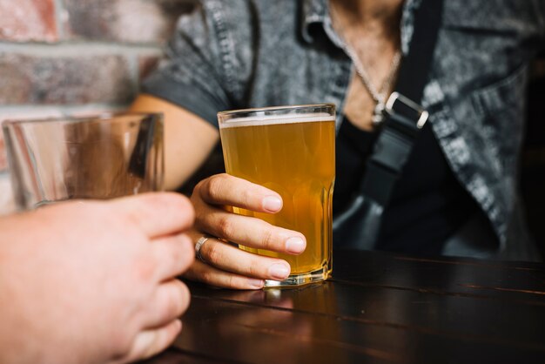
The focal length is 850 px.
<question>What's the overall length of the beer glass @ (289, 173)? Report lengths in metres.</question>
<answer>It's about 0.13 m long.</answer>
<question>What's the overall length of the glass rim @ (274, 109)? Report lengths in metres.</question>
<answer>It's about 0.08 m long.</answer>
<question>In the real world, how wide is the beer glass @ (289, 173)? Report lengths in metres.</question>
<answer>roughly 0.08 m</answer>
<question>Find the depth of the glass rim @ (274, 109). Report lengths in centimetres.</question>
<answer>Close to 59 cm.</answer>
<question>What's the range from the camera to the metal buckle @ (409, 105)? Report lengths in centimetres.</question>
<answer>Around 90 cm.</answer>
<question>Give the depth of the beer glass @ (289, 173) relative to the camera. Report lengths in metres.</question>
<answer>It's 0.60 m away.</answer>
